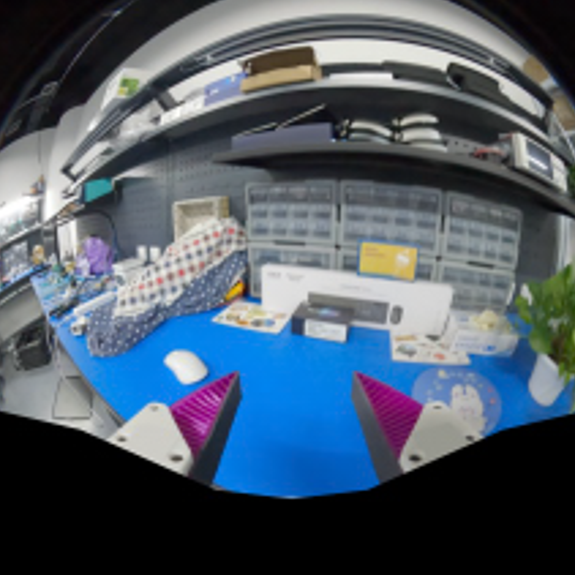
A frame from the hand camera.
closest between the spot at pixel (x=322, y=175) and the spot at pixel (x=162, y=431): the spot at pixel (x=162, y=431)
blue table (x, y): (x=292, y=388)
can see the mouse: yes
